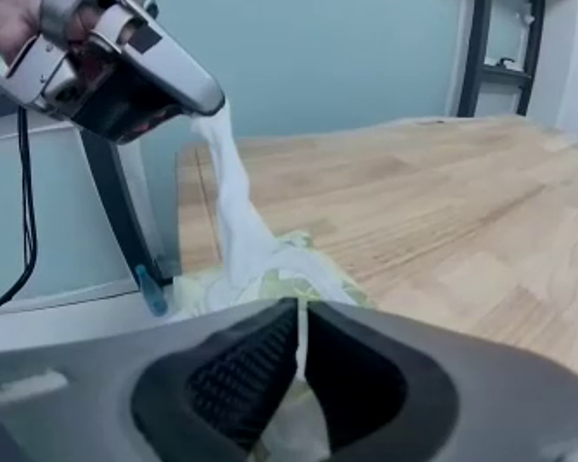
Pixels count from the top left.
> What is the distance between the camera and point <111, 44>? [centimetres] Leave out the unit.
12.7
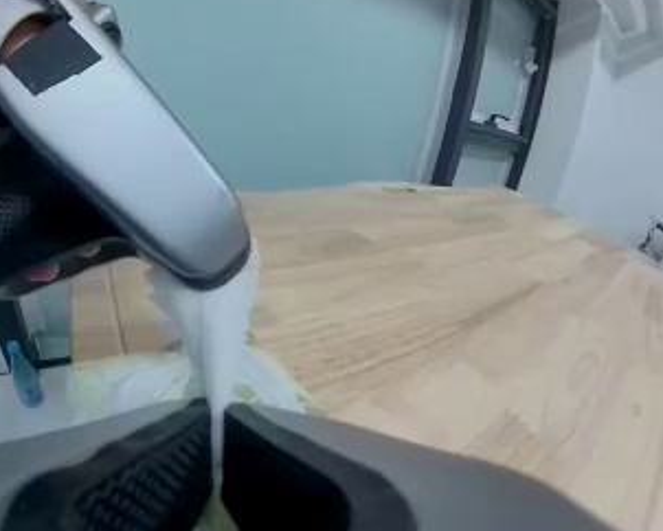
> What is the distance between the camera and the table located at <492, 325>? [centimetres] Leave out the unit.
36.7
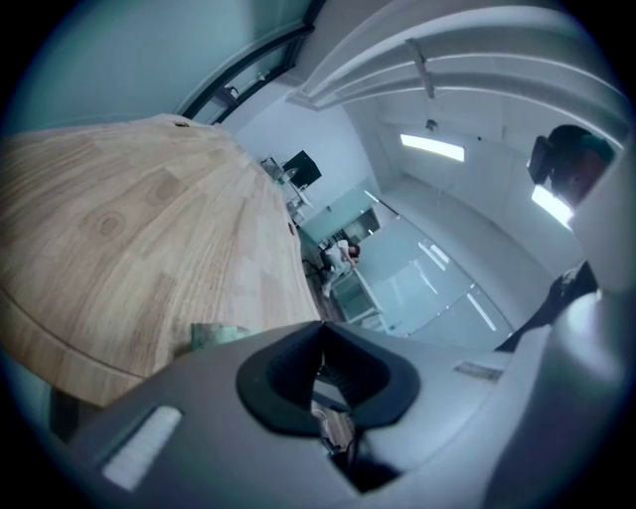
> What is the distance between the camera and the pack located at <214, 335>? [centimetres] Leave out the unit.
11.7
